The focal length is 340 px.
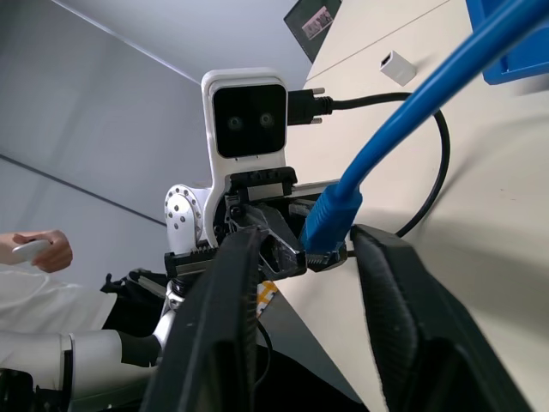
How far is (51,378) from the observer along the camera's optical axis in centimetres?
28.1

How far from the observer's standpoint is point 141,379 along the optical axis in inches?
12.76

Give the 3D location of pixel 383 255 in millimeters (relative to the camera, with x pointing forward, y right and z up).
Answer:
(75, 25, -11)

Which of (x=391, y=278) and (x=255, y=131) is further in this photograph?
(x=255, y=131)

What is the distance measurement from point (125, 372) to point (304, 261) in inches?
11.28

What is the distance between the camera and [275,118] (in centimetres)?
19.0

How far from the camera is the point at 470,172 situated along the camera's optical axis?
244 mm

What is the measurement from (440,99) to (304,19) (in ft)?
4.241

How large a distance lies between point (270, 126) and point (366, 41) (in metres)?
0.421

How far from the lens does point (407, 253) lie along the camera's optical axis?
0.076m

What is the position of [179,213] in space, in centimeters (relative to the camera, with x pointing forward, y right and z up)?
(28.1, -7.5, -0.6)

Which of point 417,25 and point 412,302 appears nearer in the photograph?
point 412,302

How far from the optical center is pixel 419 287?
0.217 feet

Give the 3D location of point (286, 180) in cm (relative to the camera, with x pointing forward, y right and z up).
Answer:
(19.3, 1.0, 1.4)

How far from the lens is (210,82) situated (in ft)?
0.571

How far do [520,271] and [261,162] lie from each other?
0.524ft

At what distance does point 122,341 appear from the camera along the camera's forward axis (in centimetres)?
33.1

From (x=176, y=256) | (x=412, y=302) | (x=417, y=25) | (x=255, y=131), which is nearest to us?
(x=412, y=302)

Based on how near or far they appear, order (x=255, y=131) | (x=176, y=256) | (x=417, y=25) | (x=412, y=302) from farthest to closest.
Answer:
1. (x=417, y=25)
2. (x=176, y=256)
3. (x=255, y=131)
4. (x=412, y=302)

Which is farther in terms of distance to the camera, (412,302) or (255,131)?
(255,131)

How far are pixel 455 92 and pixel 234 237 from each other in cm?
5.8

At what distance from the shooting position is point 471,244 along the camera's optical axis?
22.3 cm

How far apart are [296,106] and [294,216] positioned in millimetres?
65
